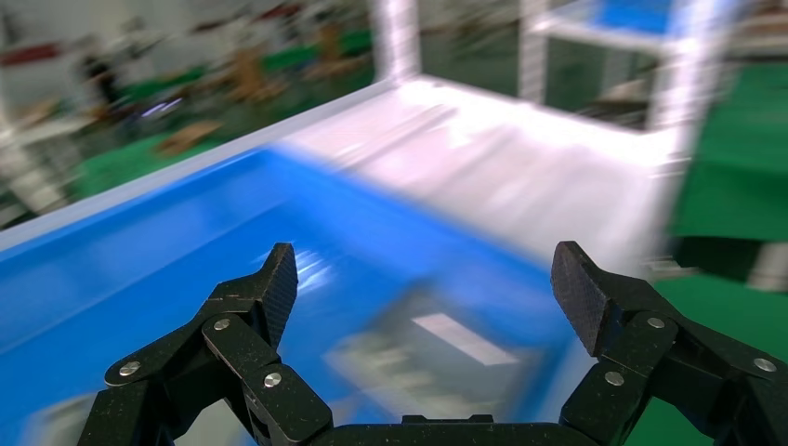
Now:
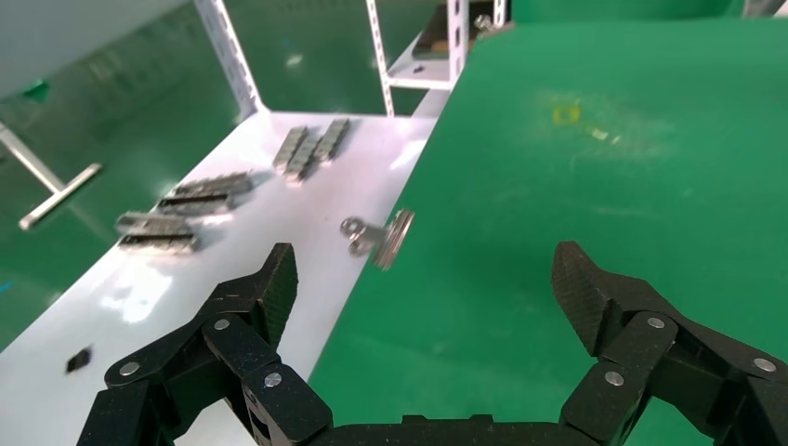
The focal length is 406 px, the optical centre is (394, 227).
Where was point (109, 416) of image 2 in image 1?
on the gripper
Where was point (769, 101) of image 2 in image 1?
out of view
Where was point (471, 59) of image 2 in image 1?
hidden
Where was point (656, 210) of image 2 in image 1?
out of view
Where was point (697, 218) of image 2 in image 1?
out of view
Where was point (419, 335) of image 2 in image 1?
out of view
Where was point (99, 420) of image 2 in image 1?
on the gripper
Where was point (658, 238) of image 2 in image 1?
out of view
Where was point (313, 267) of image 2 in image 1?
out of view
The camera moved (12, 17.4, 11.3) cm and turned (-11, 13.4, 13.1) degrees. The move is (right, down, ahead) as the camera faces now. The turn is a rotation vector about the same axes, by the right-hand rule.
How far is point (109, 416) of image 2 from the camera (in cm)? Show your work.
Match in image 1: it moves with the camera, so can't triangulate
Estimated depth ≈ 7.9 cm
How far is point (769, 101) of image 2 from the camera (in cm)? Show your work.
Match in image 1: out of view, so can't triangulate
Estimated depth ≈ 45.1 cm
